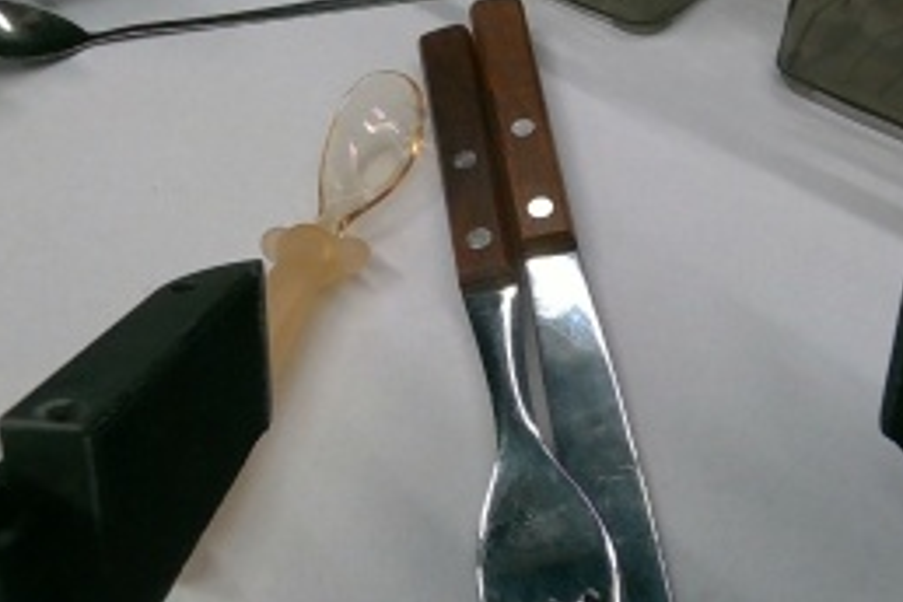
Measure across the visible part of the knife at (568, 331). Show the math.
True span ~ 1.3 cm
Endpoints: (540, 339), (601, 323)
Apparent span = sqrt((601 - 540)**2 + (339 - 323)**2) = 63 px
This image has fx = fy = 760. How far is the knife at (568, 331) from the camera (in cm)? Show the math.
Depth = focal length * true span / apparent span = 760 * 1.3 / 63 = 15.7 cm
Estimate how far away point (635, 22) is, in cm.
23.0
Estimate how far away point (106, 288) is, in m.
0.183
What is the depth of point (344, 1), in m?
0.259
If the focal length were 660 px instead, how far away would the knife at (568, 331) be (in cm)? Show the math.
Depth = focal length * true span / apparent span = 660 * 1.3 / 63 = 13.6 cm
